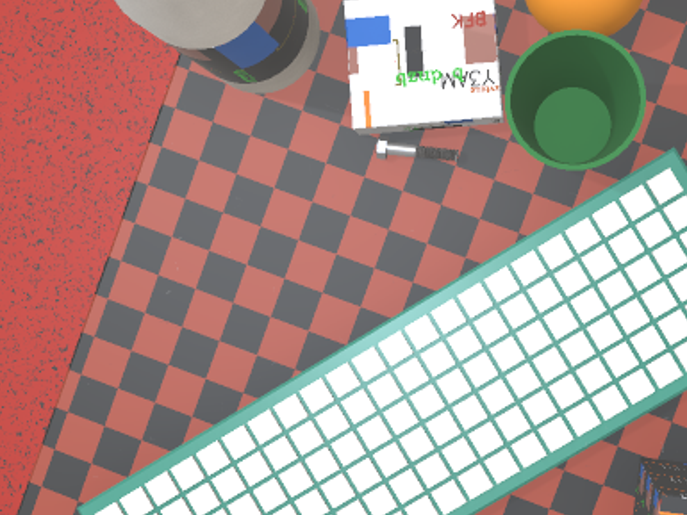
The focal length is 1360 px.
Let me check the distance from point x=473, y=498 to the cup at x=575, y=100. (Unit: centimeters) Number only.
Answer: 25.1
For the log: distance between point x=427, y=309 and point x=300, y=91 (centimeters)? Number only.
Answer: 15.9
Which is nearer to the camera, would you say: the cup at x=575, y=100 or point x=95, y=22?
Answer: cup at x=575, y=100
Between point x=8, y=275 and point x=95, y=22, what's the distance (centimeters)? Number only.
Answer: 33.6
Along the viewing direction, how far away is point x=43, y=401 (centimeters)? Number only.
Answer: 173.2
